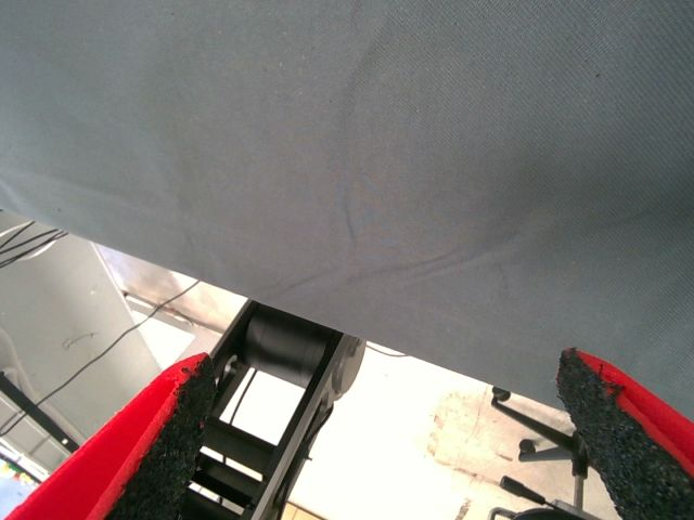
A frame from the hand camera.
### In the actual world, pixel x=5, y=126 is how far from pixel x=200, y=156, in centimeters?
17.4 cm

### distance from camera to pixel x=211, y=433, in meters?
0.527 m

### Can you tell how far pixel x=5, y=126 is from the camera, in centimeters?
29.0 cm

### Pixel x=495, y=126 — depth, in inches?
6.2 in

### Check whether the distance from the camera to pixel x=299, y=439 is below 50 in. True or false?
true

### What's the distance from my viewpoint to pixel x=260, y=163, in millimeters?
216 mm

